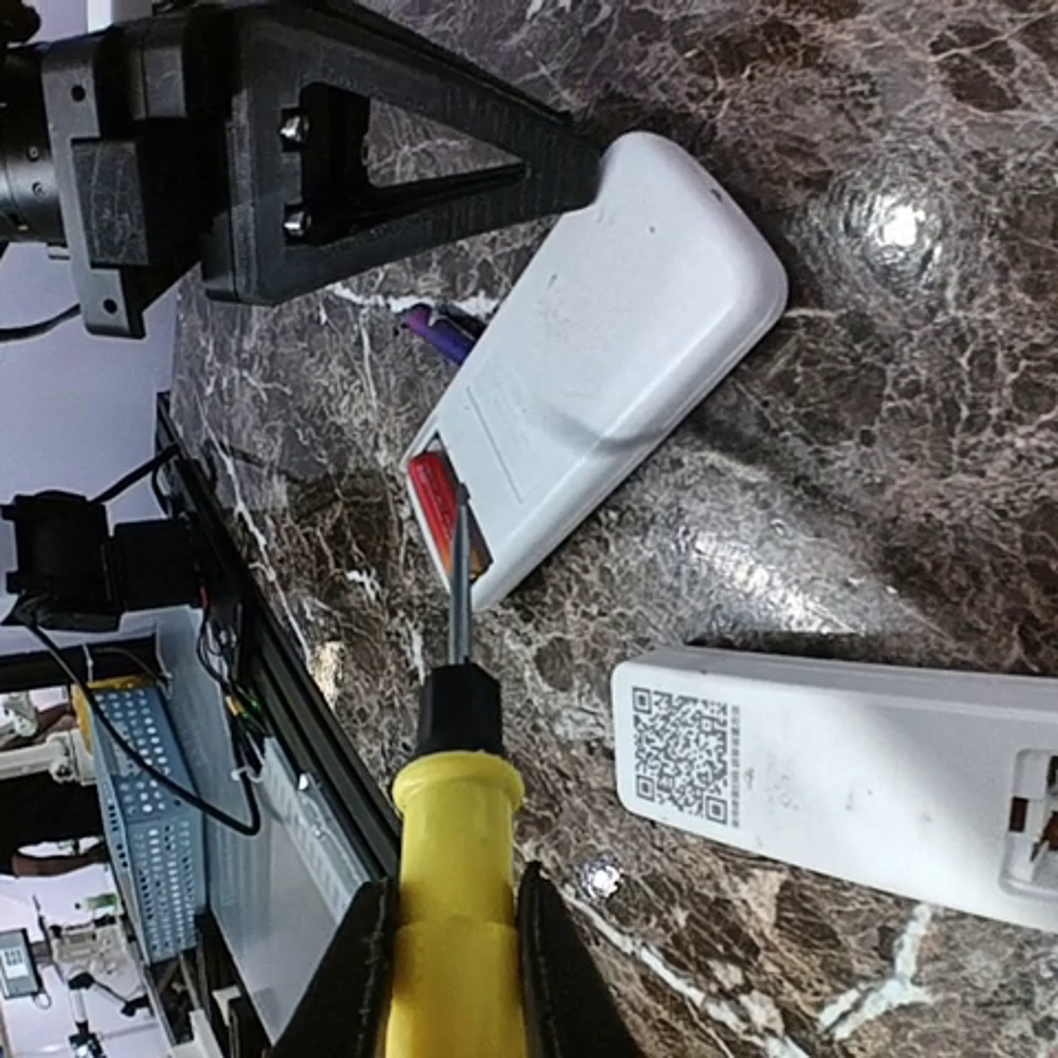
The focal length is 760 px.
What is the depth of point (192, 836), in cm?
66.8
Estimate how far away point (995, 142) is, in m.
0.091
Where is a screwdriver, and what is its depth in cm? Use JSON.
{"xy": [455, 1008], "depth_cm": 6.5}
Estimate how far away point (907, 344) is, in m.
0.113
